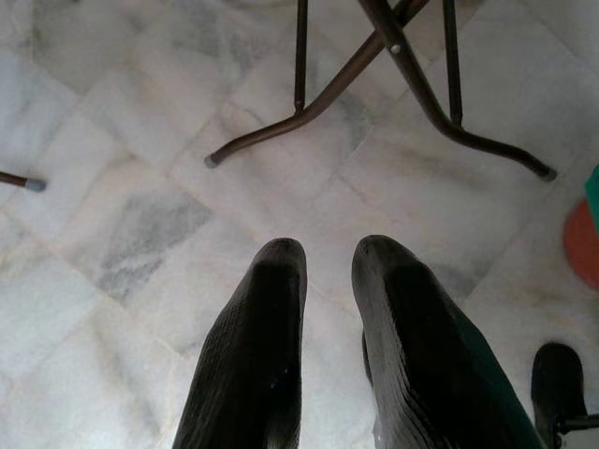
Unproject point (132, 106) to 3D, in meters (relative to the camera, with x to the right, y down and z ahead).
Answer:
(-0.361, -0.253, 0.800)

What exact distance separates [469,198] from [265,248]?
0.637m

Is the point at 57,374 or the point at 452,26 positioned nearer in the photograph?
the point at 452,26

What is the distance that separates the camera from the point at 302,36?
0.597m

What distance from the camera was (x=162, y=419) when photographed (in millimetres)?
634

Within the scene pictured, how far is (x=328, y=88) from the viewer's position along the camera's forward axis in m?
0.493

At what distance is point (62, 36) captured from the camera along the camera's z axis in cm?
86.1

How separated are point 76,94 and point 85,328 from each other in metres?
0.504

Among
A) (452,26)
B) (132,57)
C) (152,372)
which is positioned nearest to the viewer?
(452,26)

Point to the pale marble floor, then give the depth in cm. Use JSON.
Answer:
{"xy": [113, 235], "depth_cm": 71.5}

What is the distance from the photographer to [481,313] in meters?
0.620

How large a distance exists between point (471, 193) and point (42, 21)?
1000 millimetres

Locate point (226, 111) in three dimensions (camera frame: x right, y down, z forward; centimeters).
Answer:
(-15.2, -22.6, 75.3)

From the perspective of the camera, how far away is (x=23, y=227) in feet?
2.433

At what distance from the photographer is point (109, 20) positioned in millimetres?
860

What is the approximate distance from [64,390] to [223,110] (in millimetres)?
582

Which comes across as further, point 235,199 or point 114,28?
point 114,28

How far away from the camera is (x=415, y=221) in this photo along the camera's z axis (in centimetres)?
65.9
